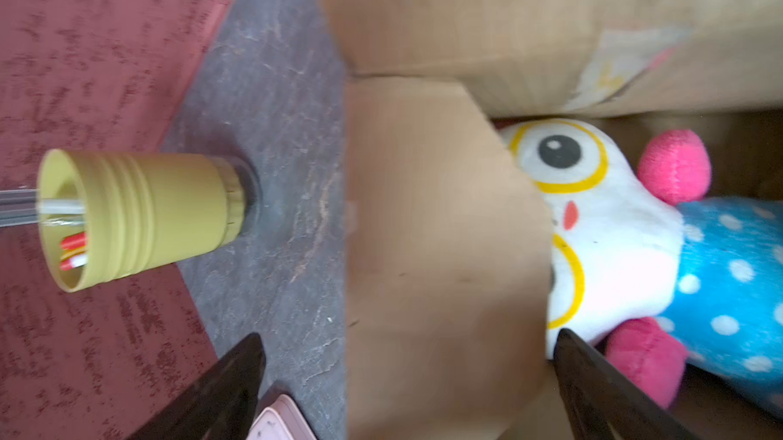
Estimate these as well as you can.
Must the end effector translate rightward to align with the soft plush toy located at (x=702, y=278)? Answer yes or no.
yes
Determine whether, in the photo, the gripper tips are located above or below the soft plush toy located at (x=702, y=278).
below
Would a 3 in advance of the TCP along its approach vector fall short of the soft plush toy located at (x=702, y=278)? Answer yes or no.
no
